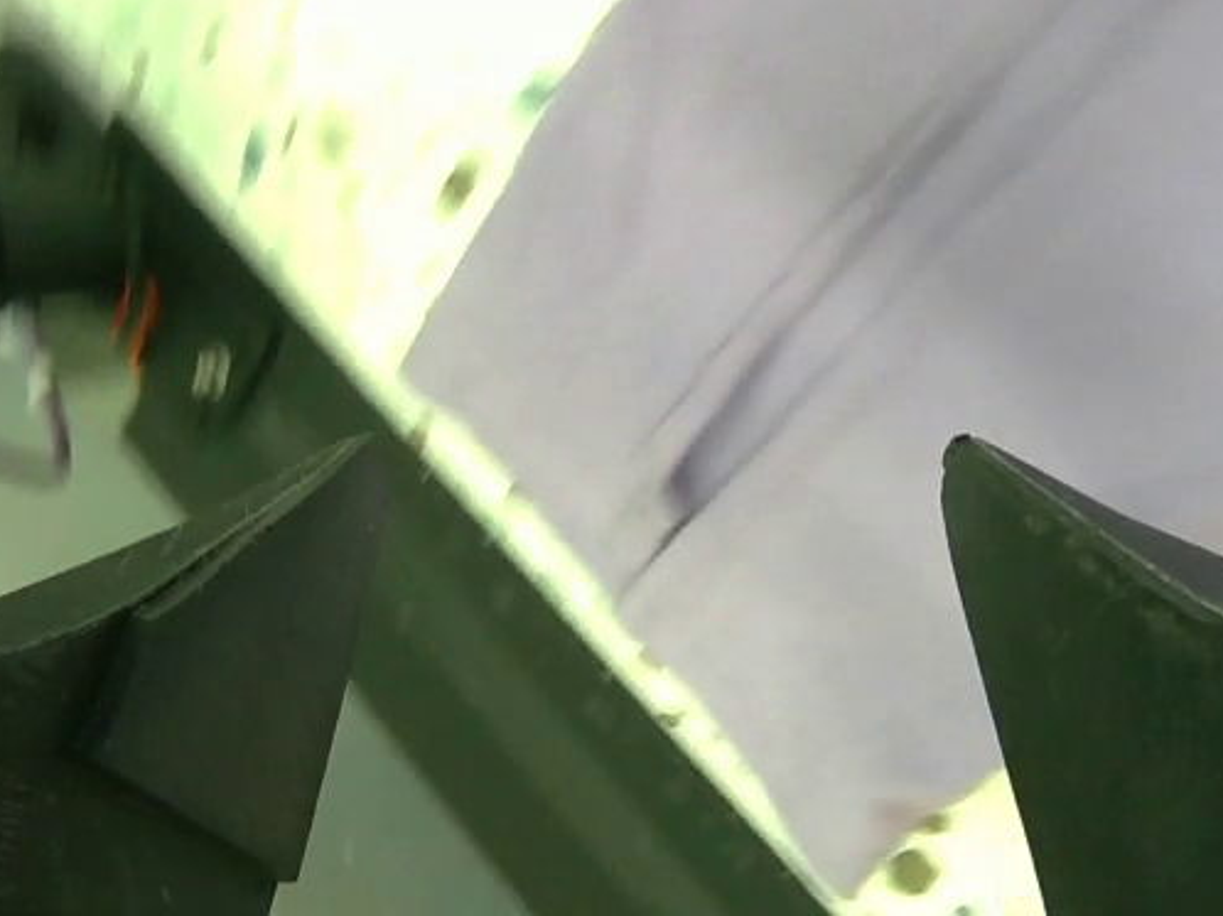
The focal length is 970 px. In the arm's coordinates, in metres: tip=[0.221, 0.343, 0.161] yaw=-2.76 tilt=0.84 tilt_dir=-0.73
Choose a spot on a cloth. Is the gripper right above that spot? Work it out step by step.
Cloth: at (998, 116)
Going straight down, the gripper lands at: (895, 338)
Error right in the picture ≈ 0.026 m
Error up in the picture ≈ 0.063 m
Picture right, in the arm's axes = (cos(yaw), sin(yaw)) = (cos(-2.76), sin(-2.76)) = (-0.928, -0.372)
Picture up, in the arm's axes = (-sin(yaw), cos(yaw)) = (0.372, -0.928)
Move = error right × picture right + error up × picture up = 0.026 × (-0.928, -0.372) + 0.063 × (0.372, -0.928) = (-0.001, -0.068) m
Goal = tip + move = (0.221, 0.343) + (-0.001, -0.068) = (0.220, 0.275) m
Distance to move = √((-0.001)² + (-0.068)²) = 0.068 m
Lined up (within 0.02 m)? 0.068 ≥ 0.02, so no
